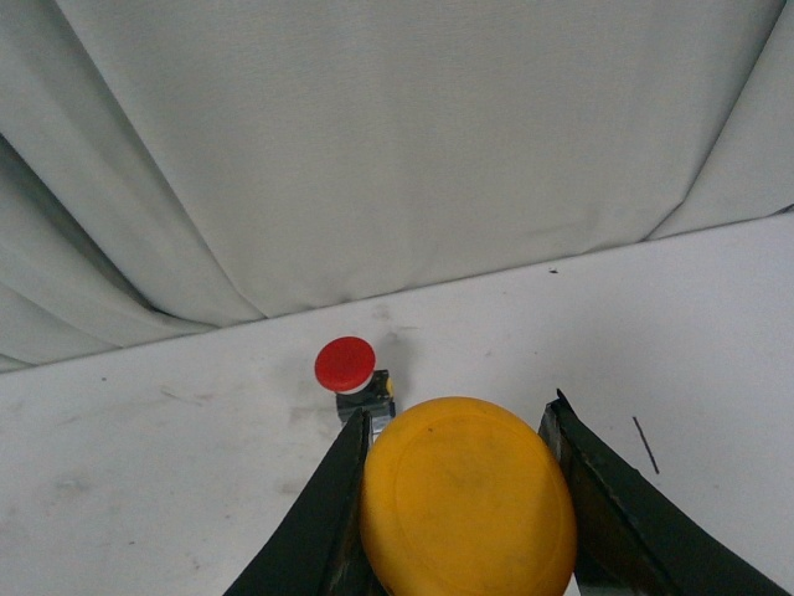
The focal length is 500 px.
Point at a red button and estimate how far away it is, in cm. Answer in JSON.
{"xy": [345, 360], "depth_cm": 29.8}
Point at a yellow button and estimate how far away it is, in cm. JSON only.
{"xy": [467, 509], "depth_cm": 7.7}
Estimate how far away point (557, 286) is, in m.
0.394
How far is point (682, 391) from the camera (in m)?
0.323
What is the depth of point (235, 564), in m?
0.309
